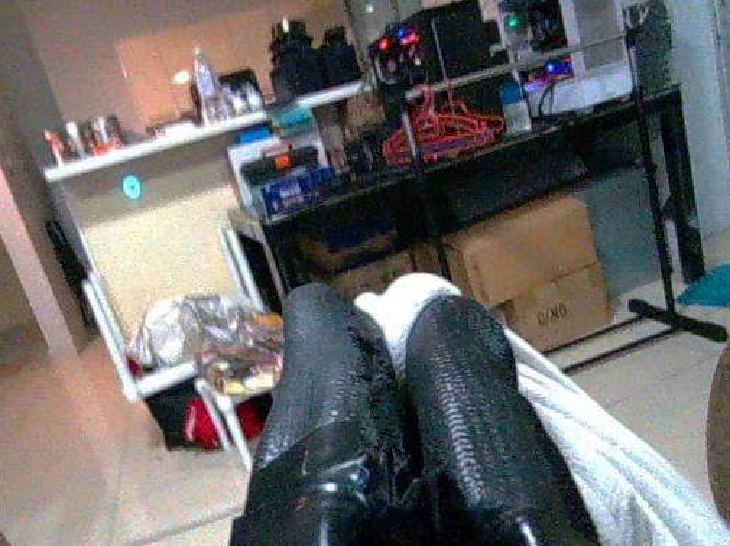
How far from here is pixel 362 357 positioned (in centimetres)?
7.2

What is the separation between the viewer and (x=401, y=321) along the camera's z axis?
86 millimetres

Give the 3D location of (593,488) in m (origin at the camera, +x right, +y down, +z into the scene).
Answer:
(0.030, 0.029, 0.080)

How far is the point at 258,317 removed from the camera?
5.296ft

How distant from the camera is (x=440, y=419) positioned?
0.065 metres

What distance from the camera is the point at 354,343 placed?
75 mm

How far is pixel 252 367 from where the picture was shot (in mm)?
1518

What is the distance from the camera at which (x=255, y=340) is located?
4.966ft

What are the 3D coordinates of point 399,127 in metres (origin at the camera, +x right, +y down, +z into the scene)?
(0.089, -0.374, 1.515)

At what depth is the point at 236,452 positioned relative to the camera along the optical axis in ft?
5.567

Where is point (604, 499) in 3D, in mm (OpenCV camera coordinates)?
(33, 31, 82)

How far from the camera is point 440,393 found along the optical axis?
68mm
